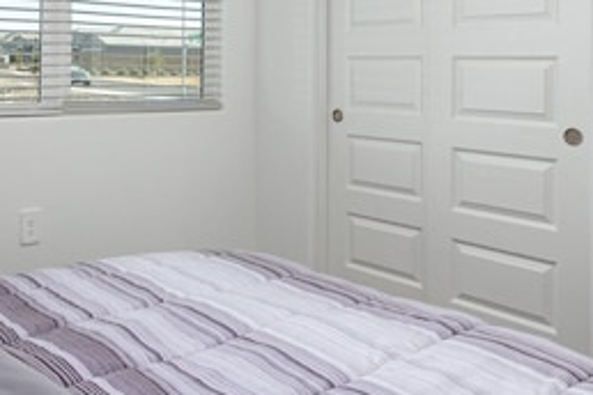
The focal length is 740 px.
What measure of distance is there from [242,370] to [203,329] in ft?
0.70

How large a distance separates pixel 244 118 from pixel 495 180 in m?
1.16

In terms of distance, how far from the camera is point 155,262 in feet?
6.57

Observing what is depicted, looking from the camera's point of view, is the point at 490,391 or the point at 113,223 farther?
the point at 113,223

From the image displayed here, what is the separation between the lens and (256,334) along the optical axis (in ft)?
5.03

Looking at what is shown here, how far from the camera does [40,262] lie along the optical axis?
9.35ft

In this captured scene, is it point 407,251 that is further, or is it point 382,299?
point 407,251

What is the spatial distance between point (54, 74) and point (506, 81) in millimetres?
1697

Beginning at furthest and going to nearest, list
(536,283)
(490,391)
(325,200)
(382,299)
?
(325,200), (536,283), (382,299), (490,391)

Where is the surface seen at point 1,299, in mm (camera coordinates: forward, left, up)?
(1647, 669, -239)

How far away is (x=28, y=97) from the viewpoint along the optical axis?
9.14ft

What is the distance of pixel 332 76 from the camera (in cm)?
341

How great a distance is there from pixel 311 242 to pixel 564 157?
1.15 metres

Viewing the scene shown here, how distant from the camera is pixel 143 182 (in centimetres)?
317

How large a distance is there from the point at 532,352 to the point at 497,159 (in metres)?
1.51

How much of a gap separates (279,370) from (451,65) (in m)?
1.93

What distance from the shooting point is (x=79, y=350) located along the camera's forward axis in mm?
1387

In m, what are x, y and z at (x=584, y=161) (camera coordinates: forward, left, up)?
(2.75, -0.92, 0.14)

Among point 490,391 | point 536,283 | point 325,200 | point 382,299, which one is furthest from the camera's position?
point 325,200

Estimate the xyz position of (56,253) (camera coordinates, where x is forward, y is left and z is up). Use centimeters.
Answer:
(289, 95, -23)

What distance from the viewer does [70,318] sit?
1.56 meters

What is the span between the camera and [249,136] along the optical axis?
3.60m

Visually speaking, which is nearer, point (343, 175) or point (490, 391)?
point (490, 391)
